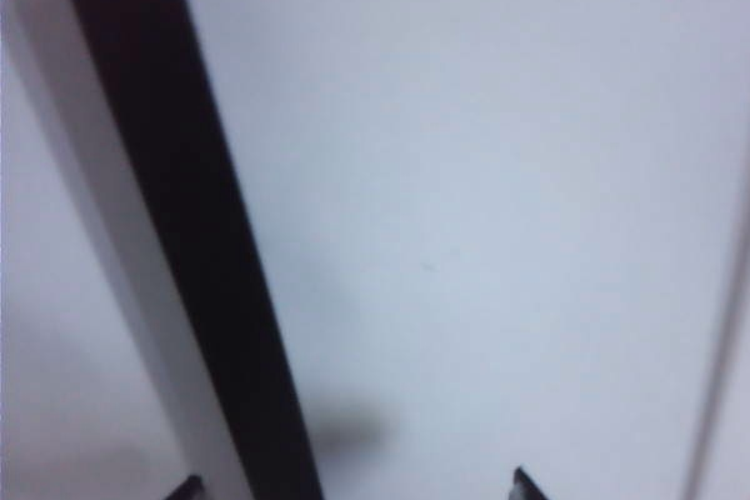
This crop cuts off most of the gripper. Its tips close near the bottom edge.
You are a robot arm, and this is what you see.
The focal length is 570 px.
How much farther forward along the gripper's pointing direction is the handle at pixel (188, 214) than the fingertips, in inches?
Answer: Estimated 1.0 inches.
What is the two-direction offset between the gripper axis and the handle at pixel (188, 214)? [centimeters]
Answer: You'd move 3.0 centimeters left and 3.9 centimeters up.
